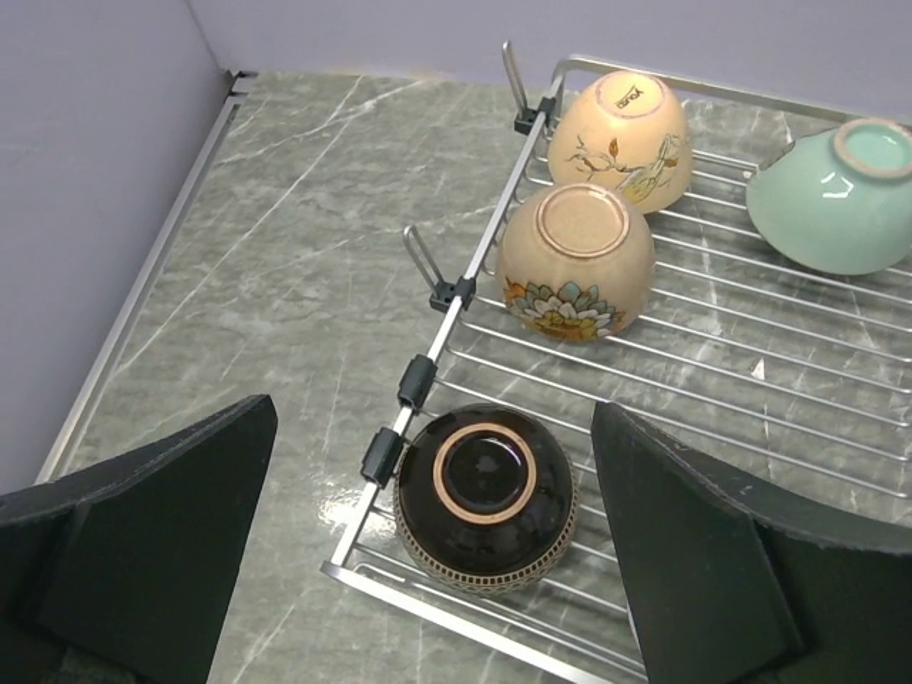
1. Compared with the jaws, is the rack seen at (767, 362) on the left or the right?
right
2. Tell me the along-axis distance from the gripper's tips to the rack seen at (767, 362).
17.7 centimeters
